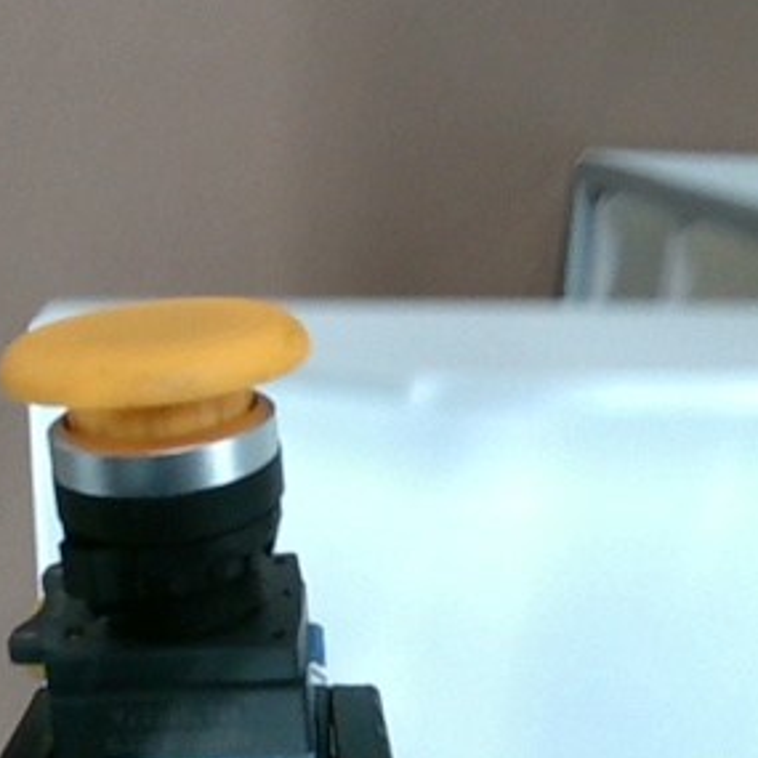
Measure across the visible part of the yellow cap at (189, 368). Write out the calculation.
True span ~ 3.7 cm
Endpoints: (14, 398), (308, 349)
Span in the image = sqrt((308 - 14)**2 + (398 - 349)**2) = 298 px
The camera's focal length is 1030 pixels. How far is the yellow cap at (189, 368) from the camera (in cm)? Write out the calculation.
Depth = focal length * true span / span in the image = 1030 * 3.7 / 298 = 12.8 cm
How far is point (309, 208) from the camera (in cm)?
43.6
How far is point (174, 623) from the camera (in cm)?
12.9
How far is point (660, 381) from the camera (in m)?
0.22
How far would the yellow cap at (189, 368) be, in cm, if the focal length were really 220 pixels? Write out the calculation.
Depth = focal length * true span / span in the image = 220 * 3.7 / 298 = 2.7 cm
